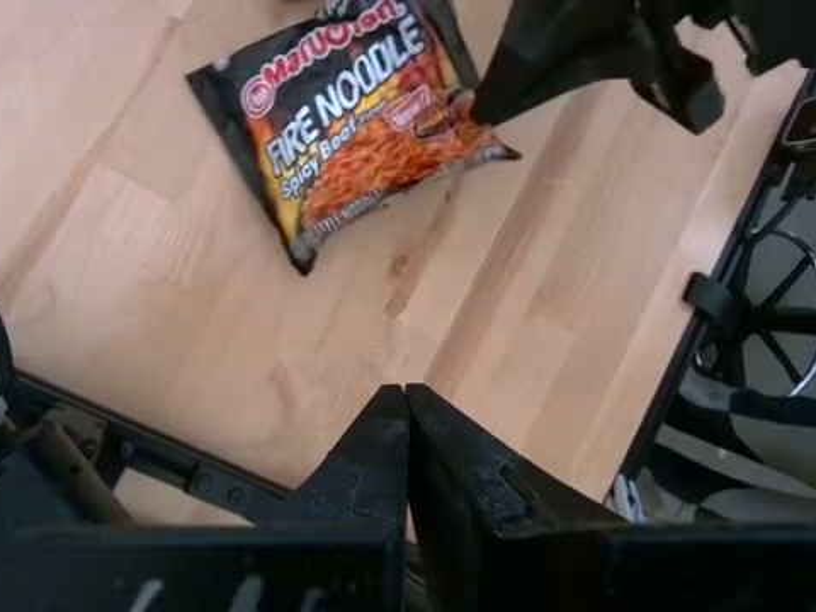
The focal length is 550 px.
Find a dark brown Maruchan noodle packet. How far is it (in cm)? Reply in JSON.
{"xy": [339, 102], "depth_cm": 30.9}
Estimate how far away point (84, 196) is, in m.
0.30
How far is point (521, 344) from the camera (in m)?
0.39
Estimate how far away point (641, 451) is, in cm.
42.6
